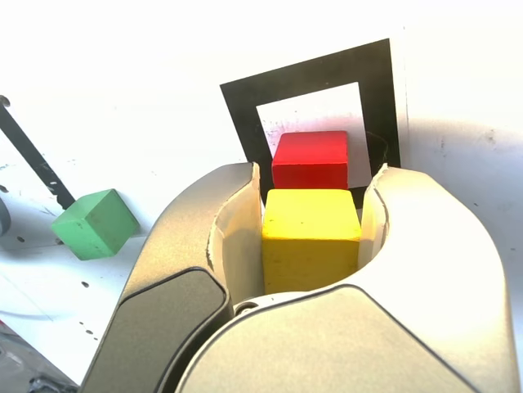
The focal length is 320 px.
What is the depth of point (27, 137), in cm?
25.2
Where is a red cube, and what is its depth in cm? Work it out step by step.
Pixel: (310, 159)
Edges: (273, 158), (348, 160)
Apparent size = sqrt((348 - 273)^2 + (160 - 158)^2) = 75 px
Physical size ≈ 4.1 cm
Distance from the camera = focal length * physical size / apparent size = 320 * 4.1 / 75 = 17.5 cm
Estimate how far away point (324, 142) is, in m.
0.19
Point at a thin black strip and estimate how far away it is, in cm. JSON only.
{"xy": [31, 152], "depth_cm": 26.1}
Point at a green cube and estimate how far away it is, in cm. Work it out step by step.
Pixel: (95, 223)
Edges: (71, 250), (122, 199)
Apparent size = sqrt((122 - 71)^2 + (250 - 199)^2) = 72 px
Physical size ≈ 5.7 cm
Distance from the camera = focal length * physical size / apparent size = 320 * 5.7 / 72 = 25.3 cm
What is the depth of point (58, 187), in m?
0.28
